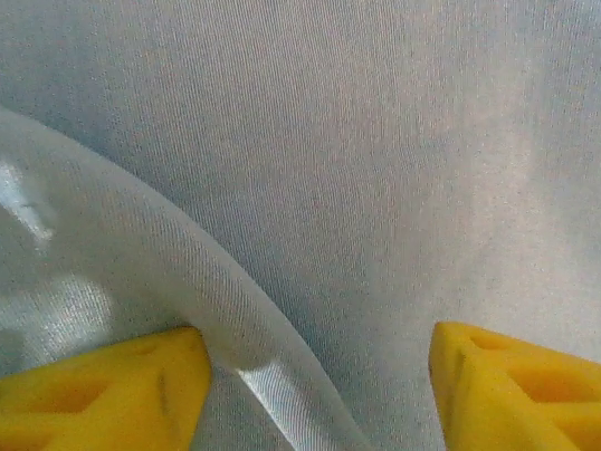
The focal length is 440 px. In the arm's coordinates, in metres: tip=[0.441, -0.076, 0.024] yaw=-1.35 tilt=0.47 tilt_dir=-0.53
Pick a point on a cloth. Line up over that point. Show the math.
Cloth: pixel (398, 109)
Spot straight below the gripper: (310, 345)
Error right in the picture ≈ 0.021 m
Error up in the picture ≈ 0.050 m
Picture right, in the arm's axes = (cos(yaw), sin(yaw)) = (cos(-1.35), sin(-1.35)) = (0.219, -0.976)
Picture up, in the arm's axes = (-sin(yaw), cos(yaw)) = (0.976, 0.219)
Move = error right × picture right + error up × picture up = 0.021 × (0.219, -0.976) + 0.050 × (0.976, 0.219) = (0.053, -0.010) m
Goal = tip + move = (0.441, -0.076) + (0.053, -0.010) = (0.494, -0.086) m
Length of the move = √(0.053² + (-0.010)²) = 0.054 m
Lined up already (within 0.02 m)? 0.054 ≥ 0.02, so no
